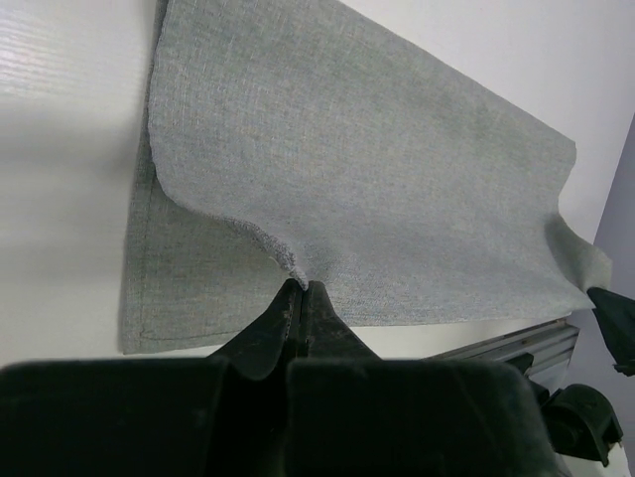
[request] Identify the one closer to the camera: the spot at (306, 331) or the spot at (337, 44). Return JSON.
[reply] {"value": "spot at (306, 331)"}
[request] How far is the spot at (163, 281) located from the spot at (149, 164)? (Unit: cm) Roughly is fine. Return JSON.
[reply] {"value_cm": 7}
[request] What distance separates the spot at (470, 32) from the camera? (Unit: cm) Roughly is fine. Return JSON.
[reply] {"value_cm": 35}
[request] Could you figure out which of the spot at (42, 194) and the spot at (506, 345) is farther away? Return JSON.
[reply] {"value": "spot at (506, 345)"}
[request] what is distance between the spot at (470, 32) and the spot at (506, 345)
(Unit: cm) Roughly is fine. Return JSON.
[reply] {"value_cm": 44}
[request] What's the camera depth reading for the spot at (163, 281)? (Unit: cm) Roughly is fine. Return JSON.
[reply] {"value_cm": 24}
